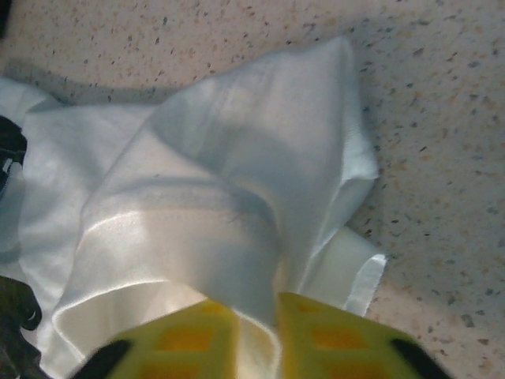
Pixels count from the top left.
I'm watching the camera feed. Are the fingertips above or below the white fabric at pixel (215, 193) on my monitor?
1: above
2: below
2: below
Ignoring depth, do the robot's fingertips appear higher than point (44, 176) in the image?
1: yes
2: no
2: no
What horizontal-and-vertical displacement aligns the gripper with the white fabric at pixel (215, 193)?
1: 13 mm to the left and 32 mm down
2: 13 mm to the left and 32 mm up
2: 13 mm to the left and 32 mm up
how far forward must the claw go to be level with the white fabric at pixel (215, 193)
14 mm
